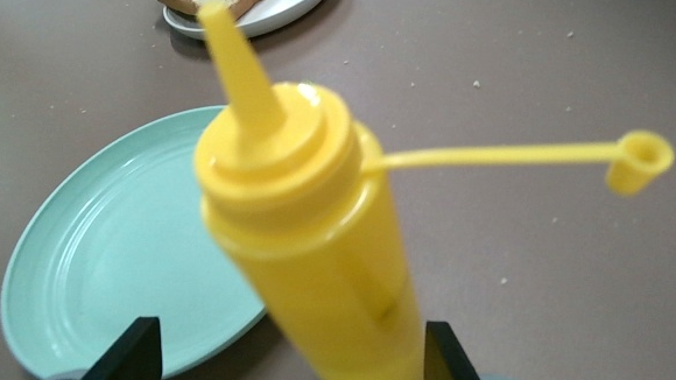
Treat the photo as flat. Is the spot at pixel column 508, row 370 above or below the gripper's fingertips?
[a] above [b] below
b
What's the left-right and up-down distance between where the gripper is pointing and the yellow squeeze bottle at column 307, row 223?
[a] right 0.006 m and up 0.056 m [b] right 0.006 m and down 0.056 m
a
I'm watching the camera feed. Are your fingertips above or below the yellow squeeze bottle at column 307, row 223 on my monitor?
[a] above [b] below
b
